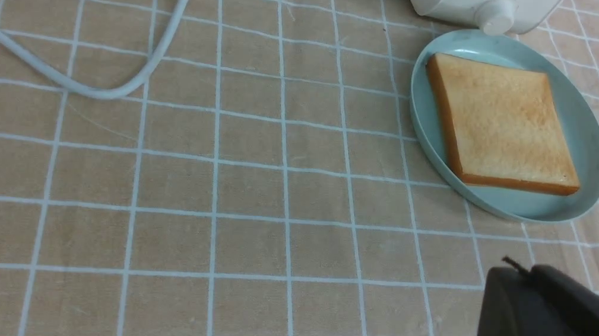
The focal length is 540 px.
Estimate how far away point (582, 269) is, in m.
0.42
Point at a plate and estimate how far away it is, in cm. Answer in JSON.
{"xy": [589, 146], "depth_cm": 46.3}
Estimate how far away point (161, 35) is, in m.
0.39
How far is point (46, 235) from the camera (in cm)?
30.2
